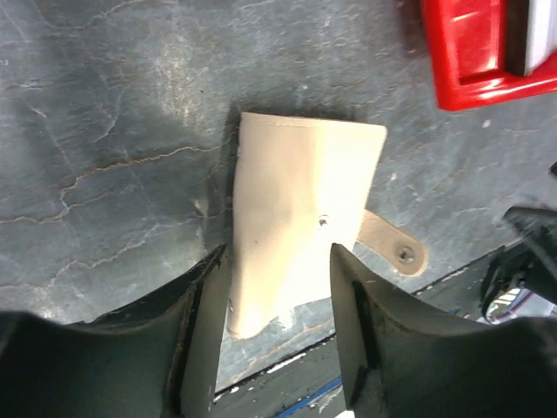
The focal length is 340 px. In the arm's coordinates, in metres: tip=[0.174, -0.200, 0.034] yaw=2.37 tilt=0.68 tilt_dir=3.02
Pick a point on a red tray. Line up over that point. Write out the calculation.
Red tray: pixel (465, 30)
Going straight down, the gripper lands at: (271, 247)
Error right in the picture ≈ 0.085 m
Error up in the picture ≈ 0.087 m
Picture right, in the arm's axes = (cos(yaw), sin(yaw)) = (cos(2.37), sin(2.37)) = (-0.717, 0.697)
Picture up, in the arm's axes = (-sin(yaw), cos(yaw)) = (-0.697, -0.717)
Move = error right × picture right + error up × picture up = 0.085 × (-0.717, 0.697) + 0.087 × (-0.697, -0.717) = (-0.122, -0.003) m
Target = tip + move = (0.174, -0.200) + (-0.122, -0.003) = (0.052, -0.203) m
Distance to move = √((-0.122)² + (-0.003)²) = 0.122 m
Lined up already (within 0.02 m)? 0.122 ≥ 0.02, so no
